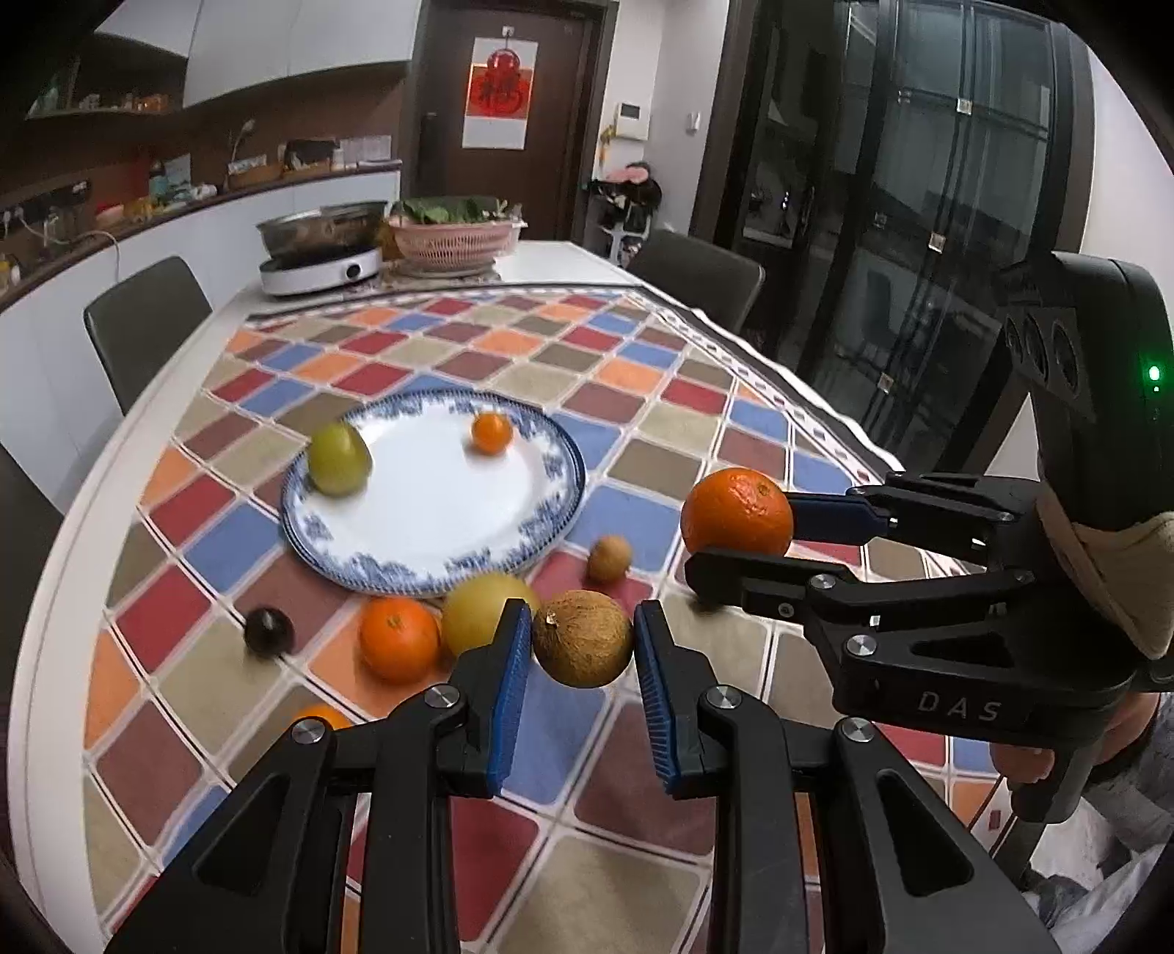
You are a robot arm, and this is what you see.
<question>If you subtract the horizontal image position of the yellow-green fruit at (475,604) from that of the orange at (735,508), measured from the left edge, is the result positive?</question>
<answer>yes</answer>
<question>Scanning the photo from the right edge inward, does the yellow-green fruit at (475,604) show up later than the orange at (735,508)?</question>
<answer>yes</answer>
